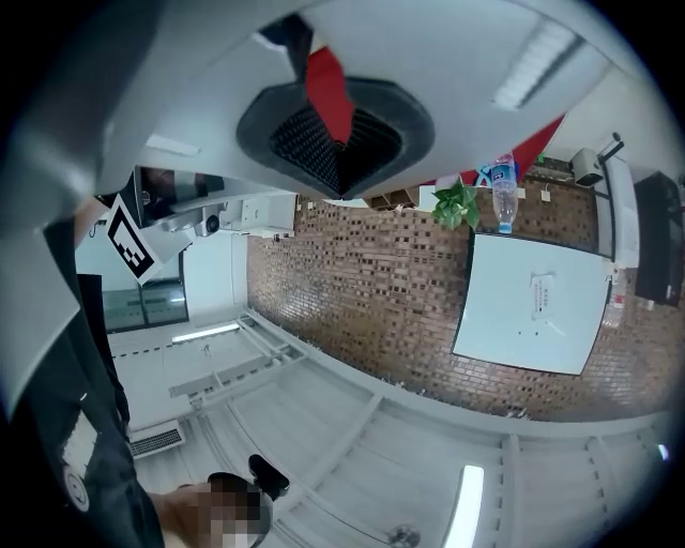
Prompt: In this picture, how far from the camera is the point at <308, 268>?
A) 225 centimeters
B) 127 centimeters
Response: A)

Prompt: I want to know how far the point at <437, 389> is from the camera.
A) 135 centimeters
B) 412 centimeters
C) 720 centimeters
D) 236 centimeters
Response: A)

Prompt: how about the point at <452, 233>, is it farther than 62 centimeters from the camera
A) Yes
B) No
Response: A)

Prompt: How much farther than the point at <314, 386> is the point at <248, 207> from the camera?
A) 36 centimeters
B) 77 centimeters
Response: A)

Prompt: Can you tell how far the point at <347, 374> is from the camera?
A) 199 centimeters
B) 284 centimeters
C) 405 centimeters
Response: A)

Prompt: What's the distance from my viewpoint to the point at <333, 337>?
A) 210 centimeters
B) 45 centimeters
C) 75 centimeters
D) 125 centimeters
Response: A)

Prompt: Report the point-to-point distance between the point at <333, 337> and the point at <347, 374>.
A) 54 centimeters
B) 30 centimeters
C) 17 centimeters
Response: A)

